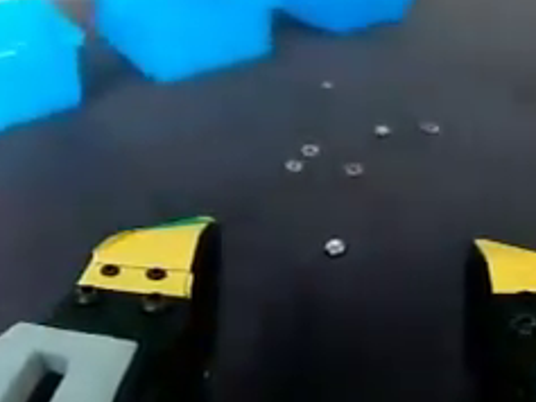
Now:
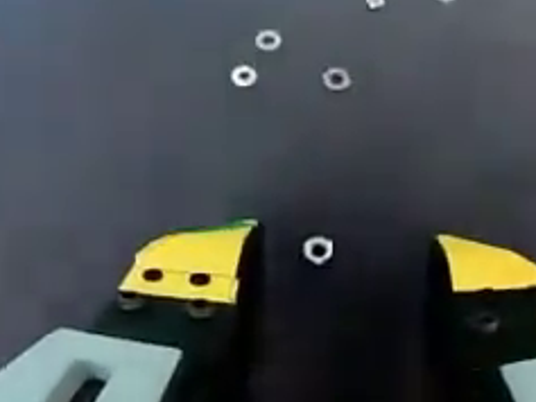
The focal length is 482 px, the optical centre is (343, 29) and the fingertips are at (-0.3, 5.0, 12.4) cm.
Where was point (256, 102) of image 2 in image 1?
[299, 186]
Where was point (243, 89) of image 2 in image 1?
[292, 174]
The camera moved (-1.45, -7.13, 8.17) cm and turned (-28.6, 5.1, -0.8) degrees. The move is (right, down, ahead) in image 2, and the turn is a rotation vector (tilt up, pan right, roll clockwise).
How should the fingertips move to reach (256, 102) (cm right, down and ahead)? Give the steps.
Same point in image 1: (299, 186)
Lens distortion: small
Without the rotation = (299, 186) rotated by (28.6, -5.1, 0.8) degrees = (256, -62)
Shift in y = -62 - 102 = -164 px
Pixels from centre = -62 - 29 = -91 px
Depth = (focal length × move down - pixels from centre × move ahead) / shift = (482 × (-7.13) - (-91) × 8.17) / (-164) = (-3436.66 - (-743.47)) / (-164) = -2693.19 / (-164) = 16.4 cm
Right of the camera = (x - centre x) × depth / focal length = (256 - 343) × 16.4 / 482 = -3.0 cm
Down from the camera = (y - centre y) × depth / focal length = (102 - 29) × 16.4 / 482 = 2.5 cm
From the fingertips = (right, down, depth) - fingertips = (-3.0, 2.5, 16.4) - (-0.3, 5.0, 12.4) = (-2.7, -2.5, 4.0) cm
Between the fingers? no
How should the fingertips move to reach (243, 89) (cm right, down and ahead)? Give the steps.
Same point in image 1: (292, 174)
Lens distortion: small
Without the rotation = (292, 174) rotated by (28.6, -5.1, 0.8) degrees = (248, -73)
Shift in y = -73 - 89 = -162 px
Pixels from centre = -73 - 29 = -102 px
Depth = (focal length × move down - pixels from centre × move ahead) / shift = (482 × (-7.13) - (-102) × 8.17) / (-162) = (-3436.66 - (-833.34)) / (-162) = -2603.32 / (-162) = 16.1 cm
Right of the camera = (x - centre x) × depth / focal length = (243 - 343) × 16.1 / 482 = -3.3 cm
Down from the camera = (y - centre y) × depth / focal length = (89 - 29) × 16.1 / 482 = 2.0 cm
From the fingertips = (right, down, depth) - fingertips = (-3.3, 2.0, 16.1) - (-0.3, 5.0, 12.4) = (-3.0, -3.0, 3.7) cm
Between the fingers? no
